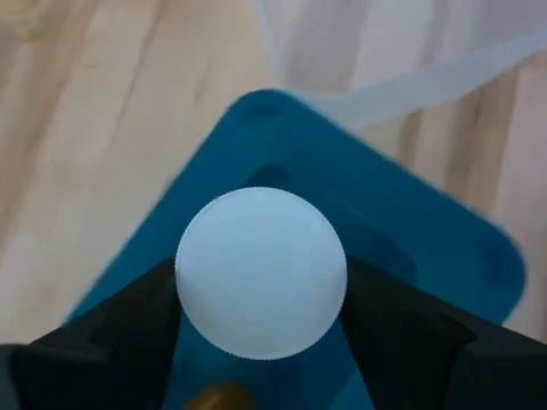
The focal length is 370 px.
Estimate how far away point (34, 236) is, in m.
0.231
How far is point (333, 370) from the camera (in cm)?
19.2
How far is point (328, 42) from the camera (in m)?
0.224
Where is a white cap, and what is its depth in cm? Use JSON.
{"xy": [260, 257], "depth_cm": 9.5}
